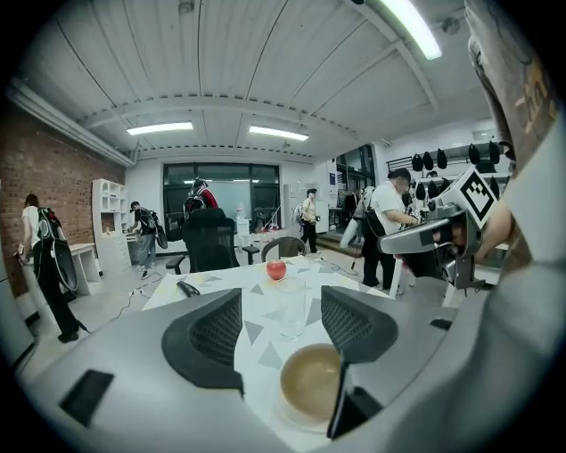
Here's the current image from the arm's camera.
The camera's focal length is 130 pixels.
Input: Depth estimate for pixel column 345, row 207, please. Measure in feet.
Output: 17.3 feet
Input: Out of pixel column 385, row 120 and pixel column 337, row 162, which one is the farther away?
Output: pixel column 337, row 162
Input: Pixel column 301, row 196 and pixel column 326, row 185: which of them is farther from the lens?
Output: pixel column 326, row 185
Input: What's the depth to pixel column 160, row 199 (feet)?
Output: 9.2 feet
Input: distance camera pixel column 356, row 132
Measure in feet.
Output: 8.9 feet
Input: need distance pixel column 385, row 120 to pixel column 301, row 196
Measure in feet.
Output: 9.5 feet
